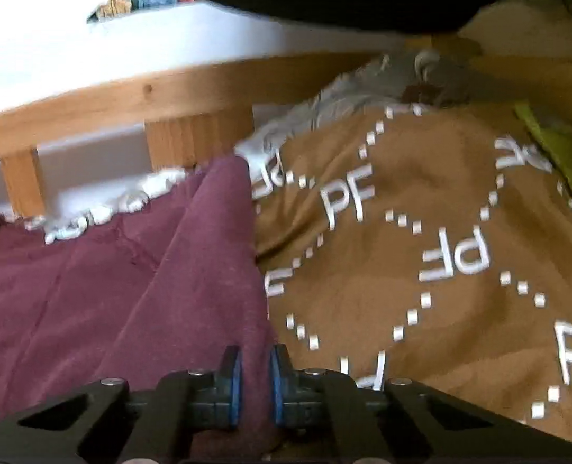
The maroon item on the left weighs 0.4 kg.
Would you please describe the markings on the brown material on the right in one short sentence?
It has white letter-like shapes and lines of white dots.

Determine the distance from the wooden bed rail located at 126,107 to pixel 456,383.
About 40.1 cm

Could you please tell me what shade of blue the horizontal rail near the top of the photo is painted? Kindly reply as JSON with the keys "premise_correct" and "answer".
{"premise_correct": false, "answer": "The rail is not blue; it is a brown wood colour."}

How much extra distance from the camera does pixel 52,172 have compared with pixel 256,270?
About 21.9 cm

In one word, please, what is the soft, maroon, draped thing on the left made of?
Fabric

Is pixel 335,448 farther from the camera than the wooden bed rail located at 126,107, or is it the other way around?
The wooden bed rail located at 126,107

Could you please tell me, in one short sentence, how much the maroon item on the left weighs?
The maroon item weighs 0.4 kg.

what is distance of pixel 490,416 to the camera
About 6.8 cm

